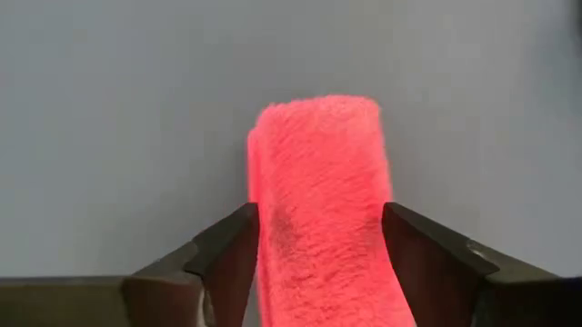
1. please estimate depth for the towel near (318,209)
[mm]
Roughly 116 millimeters from the viewpoint.
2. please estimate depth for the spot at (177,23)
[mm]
Roughly 146 millimeters from the viewpoint.
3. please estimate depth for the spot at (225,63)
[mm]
Roughly 149 millimeters from the viewpoint.
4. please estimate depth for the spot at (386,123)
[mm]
Roughly 158 millimeters from the viewpoint.
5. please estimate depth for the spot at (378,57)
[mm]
Roughly 160 millimeters from the viewpoint.
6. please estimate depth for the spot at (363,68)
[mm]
Roughly 158 millimeters from the viewpoint.
